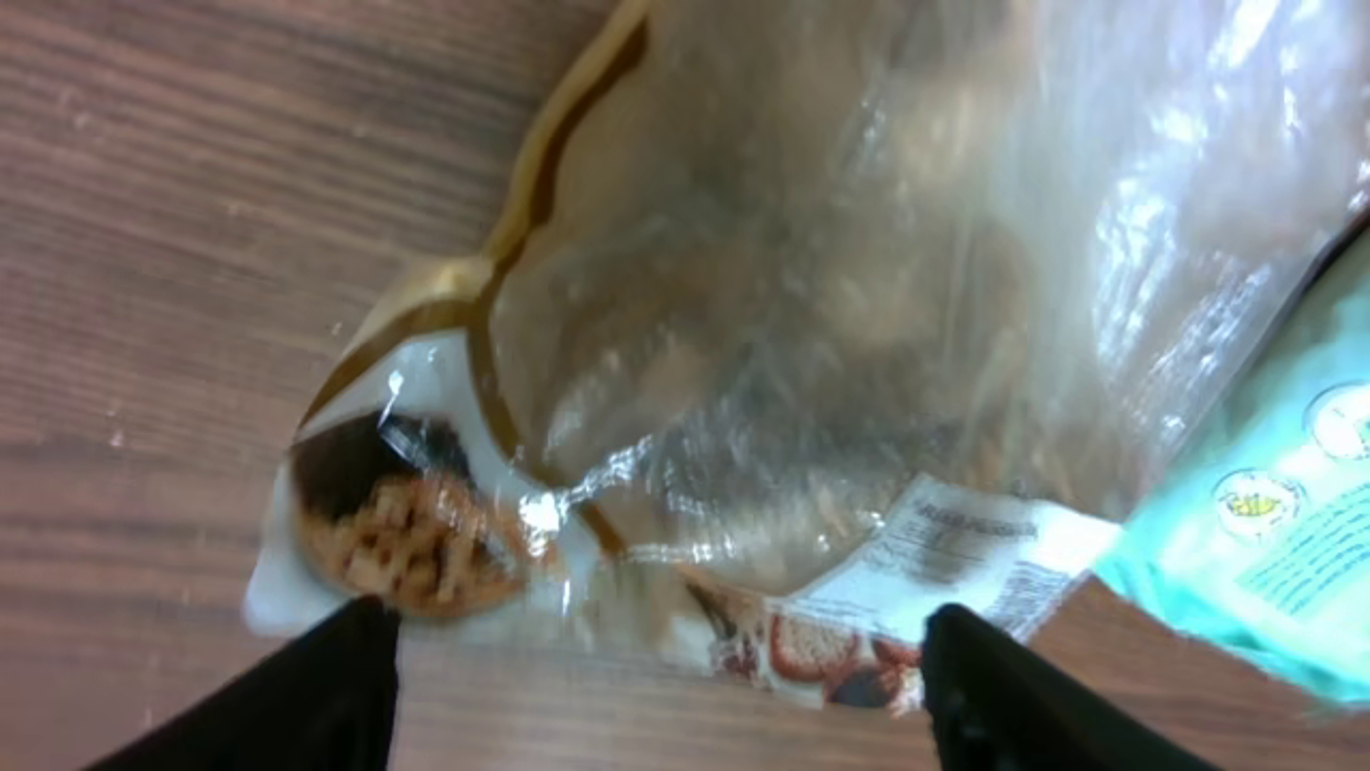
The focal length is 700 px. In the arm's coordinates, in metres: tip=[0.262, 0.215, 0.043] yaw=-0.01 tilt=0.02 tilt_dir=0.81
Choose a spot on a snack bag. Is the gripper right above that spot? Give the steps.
Snack bag: pixel (805, 375)
Going straight down, the gripper lands at: (677, 539)
Error right in the image ≈ 0.022 m
Error up in the image ≈ 0.024 m
Image right, in the arm's axes = (cos(yaw), sin(yaw)) = (cos(-0.01), sin(-0.01)) = (1.000, -0.010)
Image up, in the arm's axes = (-sin(yaw), cos(yaw)) = (0.010, 1.000)
Move = error right × image right + error up × image up = 0.022 × (1.000, -0.010) + 0.024 × (0.010, 1.000) = (0.022, 0.024) m
New position = tip + move = (0.262, 0.215) + (0.022, 0.024) = (0.284, 0.239) m
Length of the move = √(0.022² + 0.024²) = 0.033 m
Lined up (within 0.02 m)? 0.033 ≥ 0.02, so no
